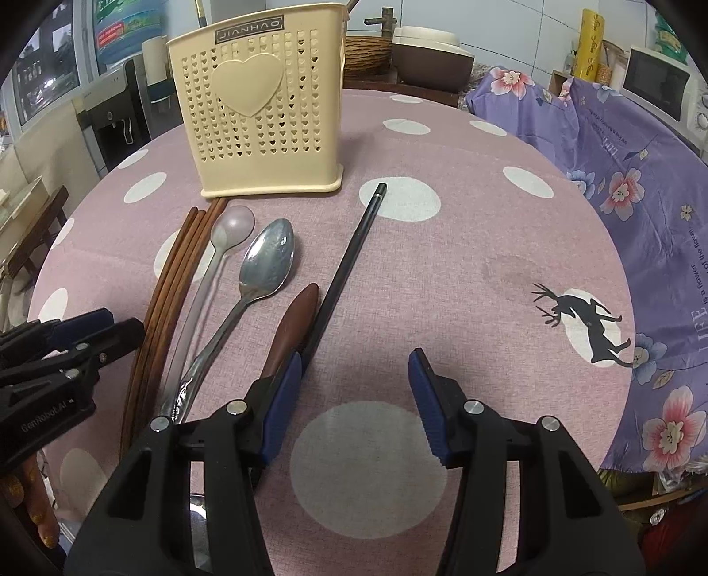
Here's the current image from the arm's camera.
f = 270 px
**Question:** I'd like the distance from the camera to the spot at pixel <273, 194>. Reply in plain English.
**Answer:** The depth is 22.6 cm.

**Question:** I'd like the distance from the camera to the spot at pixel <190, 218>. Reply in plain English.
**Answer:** The depth is 20.2 cm.

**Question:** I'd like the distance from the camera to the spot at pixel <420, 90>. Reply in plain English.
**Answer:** The depth is 59.2 cm.

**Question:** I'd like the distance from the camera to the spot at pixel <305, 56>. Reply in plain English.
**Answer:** The depth is 13.4 cm.

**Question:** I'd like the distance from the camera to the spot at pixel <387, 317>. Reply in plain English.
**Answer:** The depth is 15.2 cm.

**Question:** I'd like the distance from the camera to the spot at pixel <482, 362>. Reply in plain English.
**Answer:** The depth is 13.5 cm.

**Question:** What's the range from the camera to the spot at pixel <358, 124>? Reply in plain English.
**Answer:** Its depth is about 34.5 cm.

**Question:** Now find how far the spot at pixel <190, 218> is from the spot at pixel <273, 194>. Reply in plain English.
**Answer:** I get 7.9 cm.

